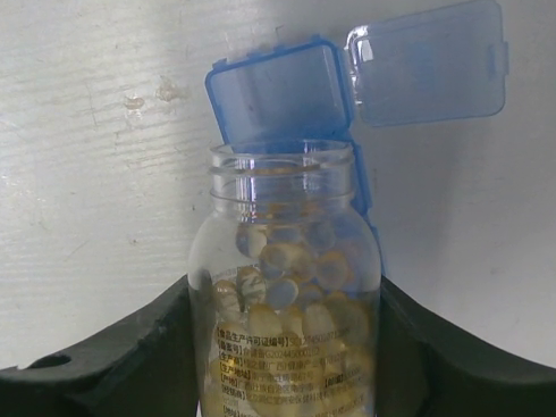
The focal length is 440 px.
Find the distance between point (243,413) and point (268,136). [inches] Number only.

3.0

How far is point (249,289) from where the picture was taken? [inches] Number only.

4.0

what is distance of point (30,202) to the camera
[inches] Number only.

6.8

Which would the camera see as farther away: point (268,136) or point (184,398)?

point (268,136)

